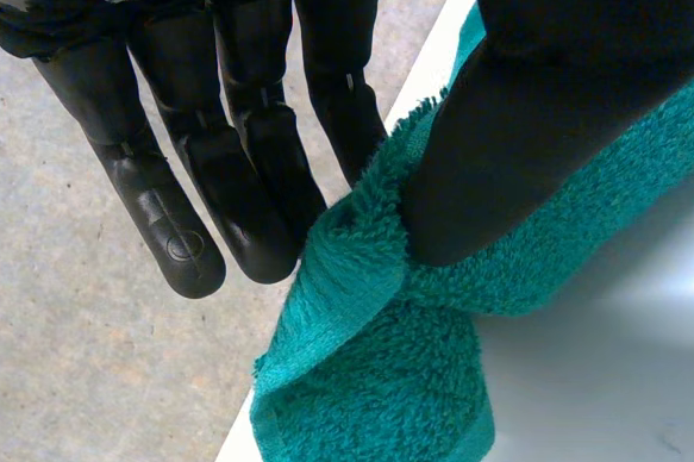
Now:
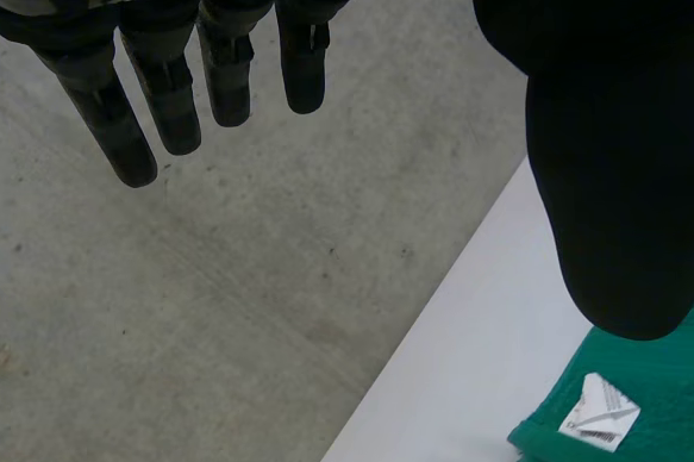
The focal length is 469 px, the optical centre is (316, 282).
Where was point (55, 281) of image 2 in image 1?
out of view
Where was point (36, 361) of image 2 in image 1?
out of view
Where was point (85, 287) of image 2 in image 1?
[11, 141]
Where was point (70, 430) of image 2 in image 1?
[38, 293]
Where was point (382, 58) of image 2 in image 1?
out of view
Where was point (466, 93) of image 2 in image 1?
out of view
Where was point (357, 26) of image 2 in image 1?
out of view
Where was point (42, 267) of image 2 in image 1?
out of view
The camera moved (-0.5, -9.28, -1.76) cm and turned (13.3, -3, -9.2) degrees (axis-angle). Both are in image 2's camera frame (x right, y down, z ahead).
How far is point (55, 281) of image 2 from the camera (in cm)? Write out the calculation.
Match in image 1: out of view, so can't triangulate
Estimated depth ≈ 59.9 cm
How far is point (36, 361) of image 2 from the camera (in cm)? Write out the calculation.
Match in image 1: out of view, so can't triangulate
Estimated depth ≈ 58.0 cm
